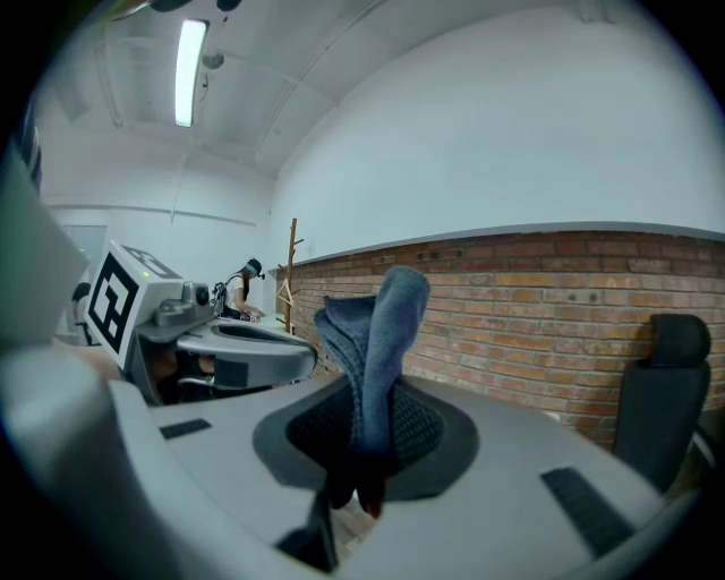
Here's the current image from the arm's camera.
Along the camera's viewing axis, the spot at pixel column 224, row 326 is 125 mm out.
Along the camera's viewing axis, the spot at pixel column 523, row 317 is 509 mm out.
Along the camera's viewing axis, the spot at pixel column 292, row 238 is 1219 mm out.
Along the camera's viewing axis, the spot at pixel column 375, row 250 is 1040 mm out.
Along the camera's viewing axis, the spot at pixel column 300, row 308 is 1769 mm out.
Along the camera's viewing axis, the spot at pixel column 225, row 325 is 127 mm out.
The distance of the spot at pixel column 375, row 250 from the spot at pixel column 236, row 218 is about 2443 mm.
